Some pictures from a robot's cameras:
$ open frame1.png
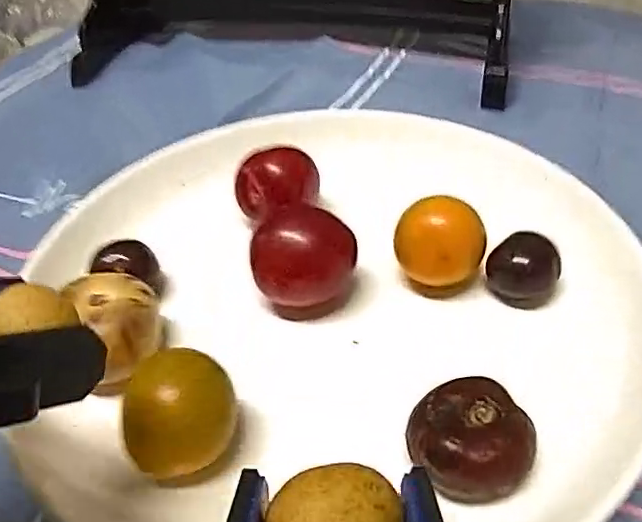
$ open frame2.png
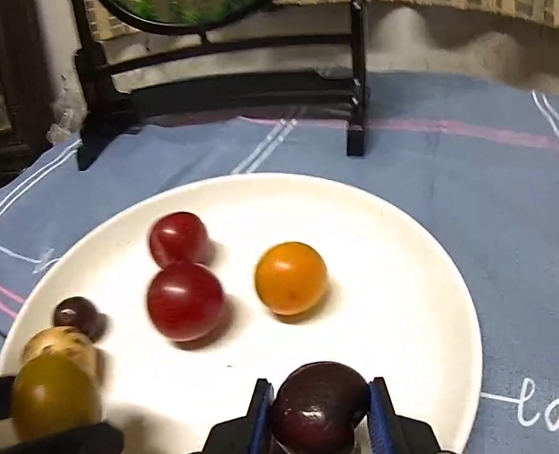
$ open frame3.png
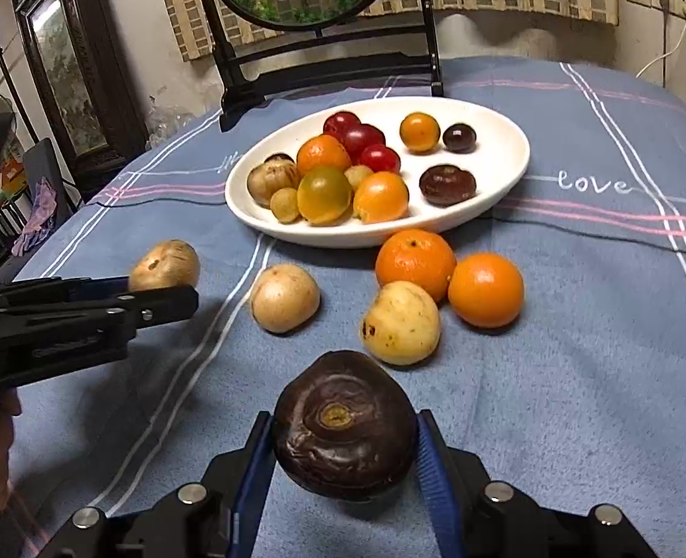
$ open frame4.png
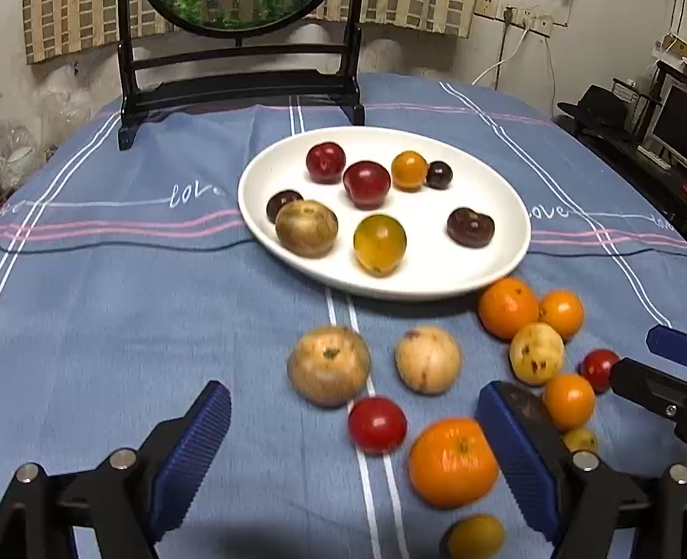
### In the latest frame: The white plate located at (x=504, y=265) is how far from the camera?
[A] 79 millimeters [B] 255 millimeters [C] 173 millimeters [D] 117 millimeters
B

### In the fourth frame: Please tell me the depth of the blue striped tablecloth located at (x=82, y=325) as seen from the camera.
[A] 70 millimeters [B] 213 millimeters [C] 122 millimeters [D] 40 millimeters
B

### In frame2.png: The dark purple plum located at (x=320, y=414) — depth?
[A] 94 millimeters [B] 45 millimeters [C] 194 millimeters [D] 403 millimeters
A

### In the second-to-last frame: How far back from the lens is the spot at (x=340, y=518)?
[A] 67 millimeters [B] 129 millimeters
B

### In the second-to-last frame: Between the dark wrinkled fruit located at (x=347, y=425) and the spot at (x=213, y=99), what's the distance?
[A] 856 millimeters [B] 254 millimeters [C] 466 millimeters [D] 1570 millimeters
D

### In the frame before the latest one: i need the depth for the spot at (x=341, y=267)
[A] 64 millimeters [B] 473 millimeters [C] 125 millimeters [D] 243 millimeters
D

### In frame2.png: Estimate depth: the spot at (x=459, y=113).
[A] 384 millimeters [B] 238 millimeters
A

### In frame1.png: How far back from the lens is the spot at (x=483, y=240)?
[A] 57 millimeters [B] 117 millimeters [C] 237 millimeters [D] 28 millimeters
C

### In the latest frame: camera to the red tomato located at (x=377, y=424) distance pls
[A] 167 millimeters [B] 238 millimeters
A

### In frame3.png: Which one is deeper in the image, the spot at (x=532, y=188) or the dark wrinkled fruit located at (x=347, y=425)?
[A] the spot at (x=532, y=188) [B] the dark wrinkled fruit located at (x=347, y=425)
A

